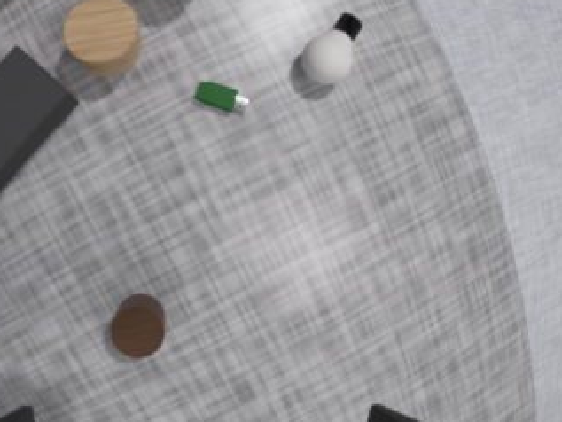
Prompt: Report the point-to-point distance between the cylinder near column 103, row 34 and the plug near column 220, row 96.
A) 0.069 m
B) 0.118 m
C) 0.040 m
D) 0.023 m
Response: A

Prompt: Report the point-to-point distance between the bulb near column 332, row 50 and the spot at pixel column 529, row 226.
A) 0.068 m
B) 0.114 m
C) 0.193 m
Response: C

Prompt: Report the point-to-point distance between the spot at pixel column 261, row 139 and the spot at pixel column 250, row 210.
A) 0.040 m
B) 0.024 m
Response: A

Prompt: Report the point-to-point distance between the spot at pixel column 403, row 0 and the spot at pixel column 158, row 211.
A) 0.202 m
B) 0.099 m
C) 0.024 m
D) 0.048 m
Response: A

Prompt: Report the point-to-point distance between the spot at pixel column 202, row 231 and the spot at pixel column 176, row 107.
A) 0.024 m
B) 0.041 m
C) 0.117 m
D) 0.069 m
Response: D

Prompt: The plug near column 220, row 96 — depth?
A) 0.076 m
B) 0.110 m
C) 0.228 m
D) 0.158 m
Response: C

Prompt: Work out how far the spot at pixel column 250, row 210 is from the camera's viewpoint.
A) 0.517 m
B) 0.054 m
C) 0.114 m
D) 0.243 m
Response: D

